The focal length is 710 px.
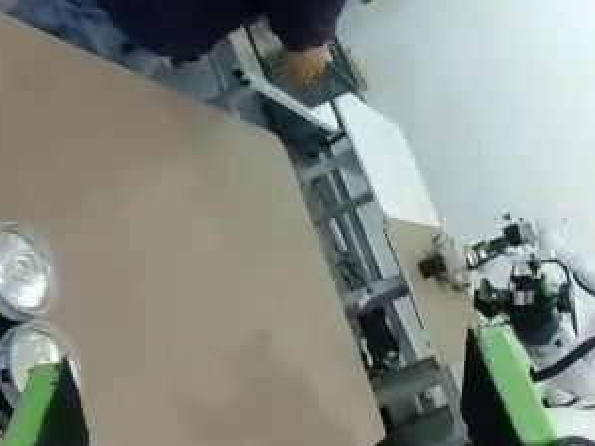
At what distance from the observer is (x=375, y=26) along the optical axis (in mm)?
4773

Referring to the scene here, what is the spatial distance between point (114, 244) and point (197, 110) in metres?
0.394

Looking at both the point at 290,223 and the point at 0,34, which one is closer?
the point at 0,34

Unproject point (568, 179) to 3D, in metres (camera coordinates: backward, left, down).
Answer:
(-4.194, -1.666, -0.246)

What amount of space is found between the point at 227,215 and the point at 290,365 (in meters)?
0.234

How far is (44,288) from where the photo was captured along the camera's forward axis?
1.272 ft

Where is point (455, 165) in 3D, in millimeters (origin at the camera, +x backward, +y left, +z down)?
(-4517, -1016, -359)

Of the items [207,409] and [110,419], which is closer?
[110,419]

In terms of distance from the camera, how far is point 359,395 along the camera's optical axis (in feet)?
3.996

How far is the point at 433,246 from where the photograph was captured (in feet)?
11.091

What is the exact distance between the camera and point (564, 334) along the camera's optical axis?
1.056 metres

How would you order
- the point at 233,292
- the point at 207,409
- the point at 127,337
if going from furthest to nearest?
the point at 233,292 > the point at 207,409 > the point at 127,337

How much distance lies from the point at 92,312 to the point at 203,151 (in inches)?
16.87

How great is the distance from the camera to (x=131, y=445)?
628 mm

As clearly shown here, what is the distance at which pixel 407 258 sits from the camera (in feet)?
9.646

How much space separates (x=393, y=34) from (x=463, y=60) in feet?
1.734

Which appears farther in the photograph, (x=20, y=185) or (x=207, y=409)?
(x=207, y=409)

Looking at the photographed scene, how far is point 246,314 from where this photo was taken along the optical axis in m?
0.950

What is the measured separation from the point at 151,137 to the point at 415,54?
13.079 ft

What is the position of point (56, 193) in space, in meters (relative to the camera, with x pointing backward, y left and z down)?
(-0.673, 0.235, -0.027)

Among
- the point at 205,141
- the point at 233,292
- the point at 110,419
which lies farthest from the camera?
the point at 205,141

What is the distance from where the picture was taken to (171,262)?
2.711 ft

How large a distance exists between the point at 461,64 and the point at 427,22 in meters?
0.380
